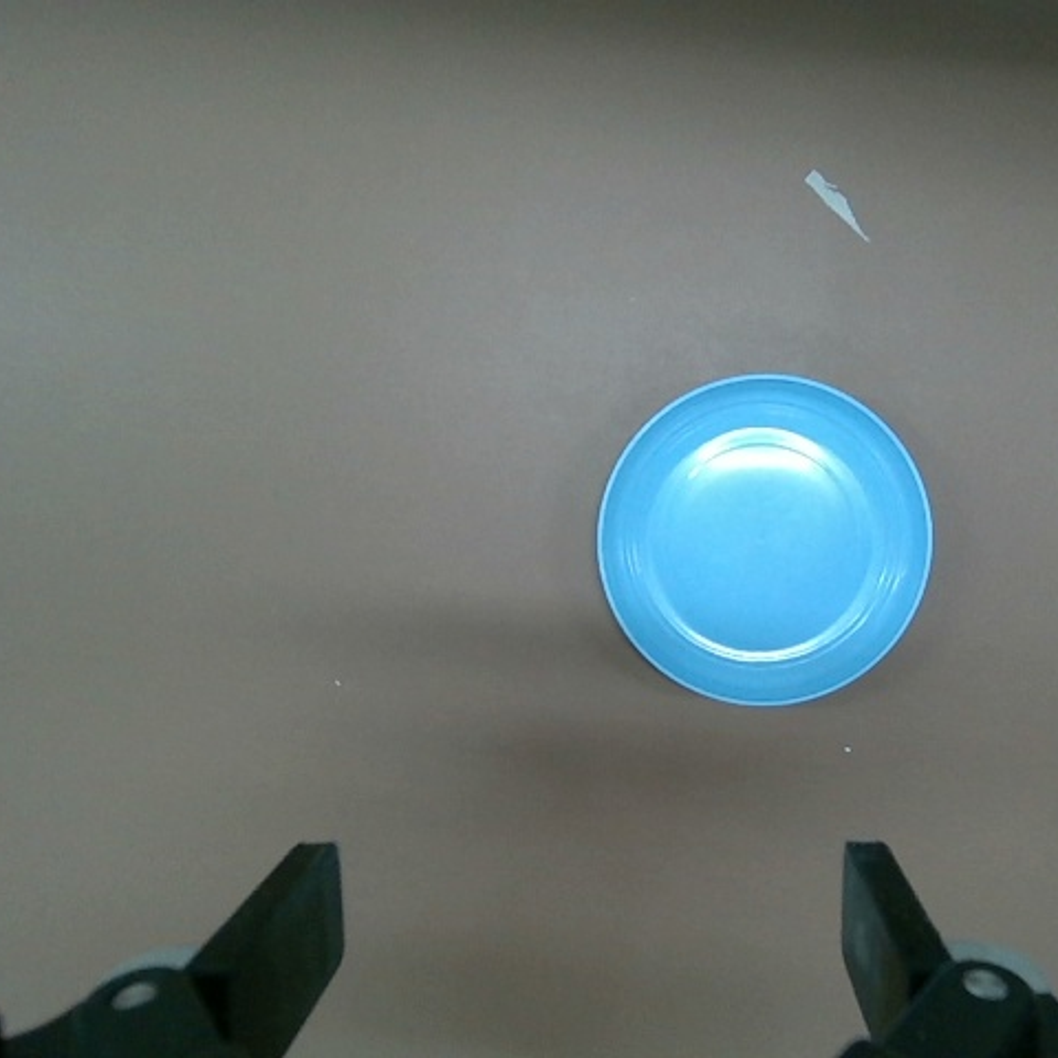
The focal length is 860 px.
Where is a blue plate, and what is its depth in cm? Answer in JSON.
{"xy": [765, 508], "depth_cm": 52.3}
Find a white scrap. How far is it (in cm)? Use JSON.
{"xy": [834, 199], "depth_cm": 51.4}
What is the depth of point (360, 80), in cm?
51.1
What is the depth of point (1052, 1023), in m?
0.10
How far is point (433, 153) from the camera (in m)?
0.51
